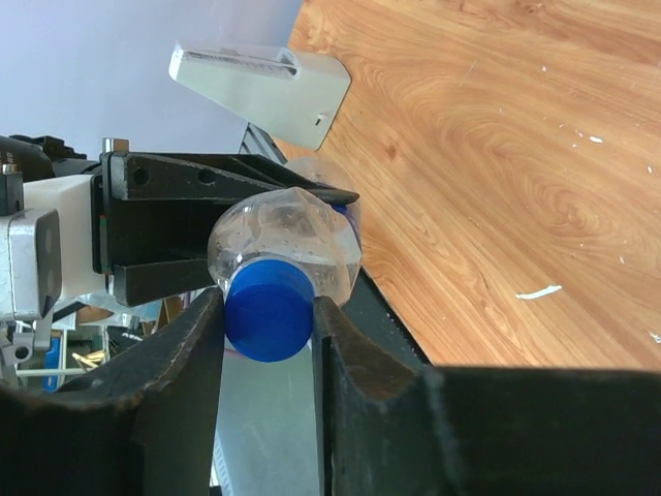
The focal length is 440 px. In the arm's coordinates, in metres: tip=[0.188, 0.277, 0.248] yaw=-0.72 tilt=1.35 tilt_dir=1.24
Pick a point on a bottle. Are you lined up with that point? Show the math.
Bottle: pixel (283, 240)
Going straight down, the gripper lands at: (619, 323)
Gap right in the picture ~ -0.011 m
Gap up in the picture ~ 0.025 m
Picture right, in the arm's axes = (cos(yaw), sin(yaw)) = (cos(-0.72), sin(-0.72)) = (0.752, -0.659)
Picture up, in the arm's axes = (-sin(yaw), cos(yaw)) = (0.659, 0.752)
Move = gap right * picture right + gap up * picture up = -0.011 * (0.752, -0.659) + 0.025 * (0.659, 0.752) = (0.008, 0.026) m
Goal = tip + move = (0.188, 0.277) + (0.008, 0.026) = (0.196, 0.303) m
Length of the move = sqrt(0.008**2 + 0.026**2) = 0.027 m
Lined up (within 0.02 m)? 0.027 >= 0.02, so no
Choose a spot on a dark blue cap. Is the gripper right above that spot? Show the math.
Dark blue cap: pixel (271, 293)
Going straight down, the gripper lands at: (619, 323)
Gap right in the picture ~ 0.011 m, ignoring height (the point only appears left of the landing spot because of the viewpoint)
Gap up in the picture ~ -0.001 m
Picture right, in the arm's axes = (cos(yaw), sin(yaw)) = (cos(-0.72), sin(-0.72)) = (0.752, -0.659)
Picture up, in the arm's axes = (-sin(yaw), cos(yaw)) = (0.659, 0.752)
Move = gap right * picture right + gap up * picture up = 0.011 * (0.752, -0.659) + (-0.001) * (0.659, 0.752) = (0.008, -0.008) m
Goal = tip + move = (0.188, 0.277) + (0.008, -0.008) = (0.196, 0.269) m
Length of the move = sqrt(0.008**2 + (-0.008)**2) = 0.011 m
Lined up (within 0.02 m)? 0.011 < 0.02, so yes
